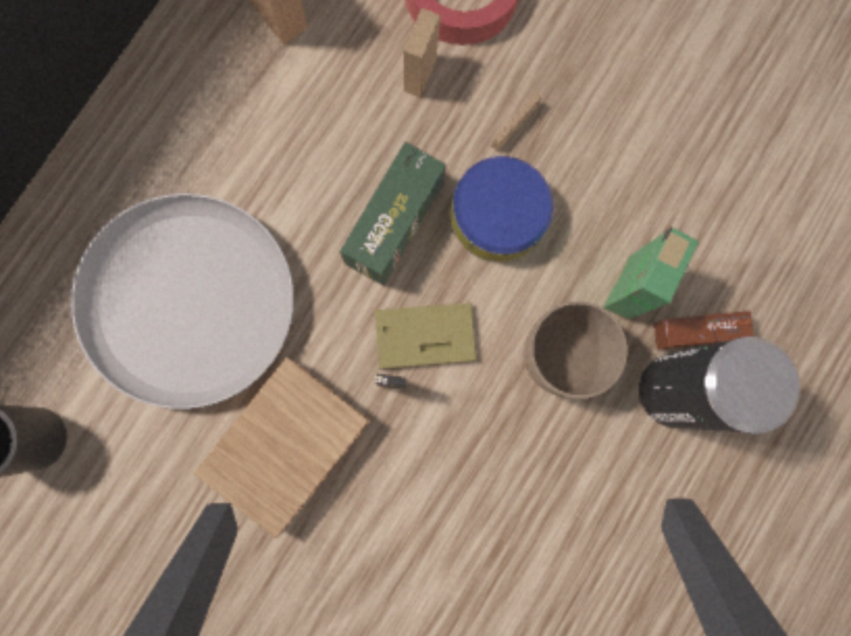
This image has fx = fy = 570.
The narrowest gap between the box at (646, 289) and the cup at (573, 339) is 2 cm.
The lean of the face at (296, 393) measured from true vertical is 90 deg.
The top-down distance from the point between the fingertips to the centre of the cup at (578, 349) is 15 cm.
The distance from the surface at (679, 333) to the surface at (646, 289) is 9 cm.
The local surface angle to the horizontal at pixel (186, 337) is 0 deg.
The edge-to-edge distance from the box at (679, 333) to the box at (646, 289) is 2 cm.
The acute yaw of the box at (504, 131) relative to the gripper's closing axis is 48 deg.
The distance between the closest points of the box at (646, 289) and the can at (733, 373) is 4 cm.
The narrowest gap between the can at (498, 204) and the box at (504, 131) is 2 cm.
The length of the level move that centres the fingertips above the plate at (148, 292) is 23 cm.
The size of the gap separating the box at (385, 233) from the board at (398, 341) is 2 cm.
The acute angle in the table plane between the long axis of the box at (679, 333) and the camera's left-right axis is 6 deg.
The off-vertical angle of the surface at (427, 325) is 90 deg.
